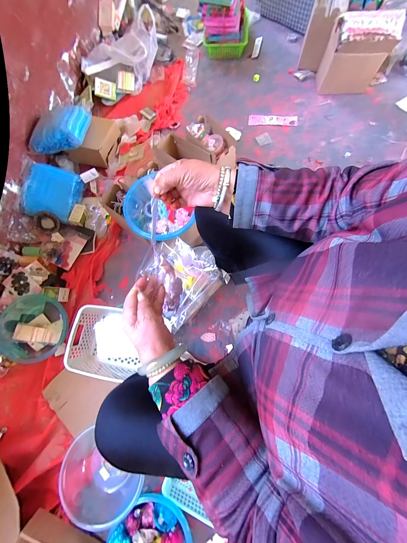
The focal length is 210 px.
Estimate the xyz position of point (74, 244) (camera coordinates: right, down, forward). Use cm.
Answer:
(-53.9, -11.0, 87.1)

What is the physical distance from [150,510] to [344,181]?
0.928 metres

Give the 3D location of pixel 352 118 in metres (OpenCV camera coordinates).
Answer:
(0.729, -0.753, 1.027)

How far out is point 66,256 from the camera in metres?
0.862

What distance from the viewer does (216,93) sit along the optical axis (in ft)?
3.792

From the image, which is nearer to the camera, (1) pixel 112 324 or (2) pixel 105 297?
(1) pixel 112 324

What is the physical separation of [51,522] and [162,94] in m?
1.764

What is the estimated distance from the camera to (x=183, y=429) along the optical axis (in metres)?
0.255

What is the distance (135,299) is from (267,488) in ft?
0.896

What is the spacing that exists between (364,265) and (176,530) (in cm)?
84.0

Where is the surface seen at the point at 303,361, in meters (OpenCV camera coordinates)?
(0.094, 0.086, 0.198)

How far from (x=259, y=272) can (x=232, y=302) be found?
39.9 cm

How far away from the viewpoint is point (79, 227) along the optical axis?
90.3 centimetres

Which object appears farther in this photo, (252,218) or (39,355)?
(39,355)

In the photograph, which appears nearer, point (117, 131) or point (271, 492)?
point (271, 492)

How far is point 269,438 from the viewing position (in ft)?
0.697

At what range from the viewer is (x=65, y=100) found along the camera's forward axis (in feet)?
3.502

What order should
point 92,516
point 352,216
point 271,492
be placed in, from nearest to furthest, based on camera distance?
point 271,492, point 352,216, point 92,516

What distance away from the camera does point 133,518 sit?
0.573m

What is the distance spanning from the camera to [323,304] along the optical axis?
8.35 inches

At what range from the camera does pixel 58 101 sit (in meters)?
1.013

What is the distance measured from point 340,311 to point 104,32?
1985mm

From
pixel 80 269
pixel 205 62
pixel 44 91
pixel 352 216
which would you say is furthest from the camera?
pixel 205 62
